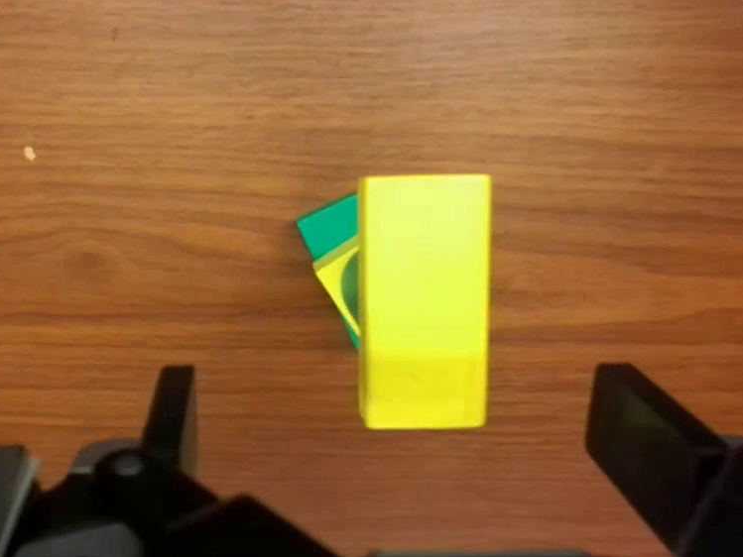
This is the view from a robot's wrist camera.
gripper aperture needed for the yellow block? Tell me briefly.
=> 0.031 meters or so.
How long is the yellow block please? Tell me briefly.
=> Looks like 0.062 meters.
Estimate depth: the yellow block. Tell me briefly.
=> Looks like 0.177 meters.
